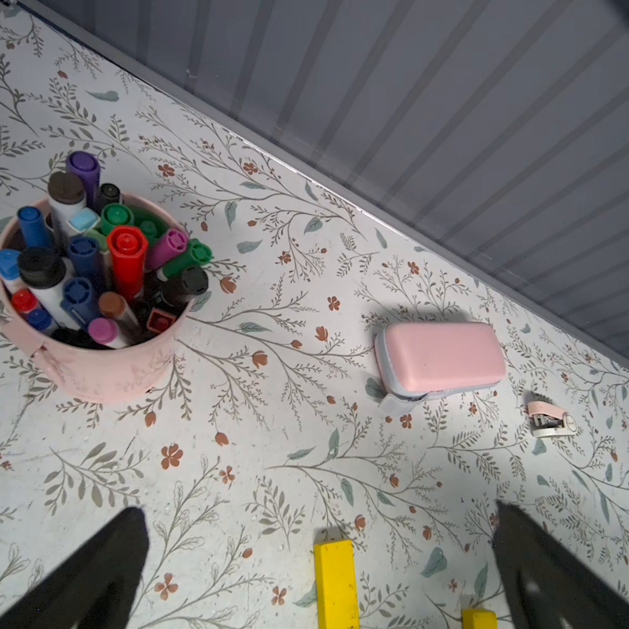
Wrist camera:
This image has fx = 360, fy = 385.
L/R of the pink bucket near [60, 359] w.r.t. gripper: left
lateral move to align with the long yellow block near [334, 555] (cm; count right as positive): +1.3
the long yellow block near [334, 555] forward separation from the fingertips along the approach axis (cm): 11.2
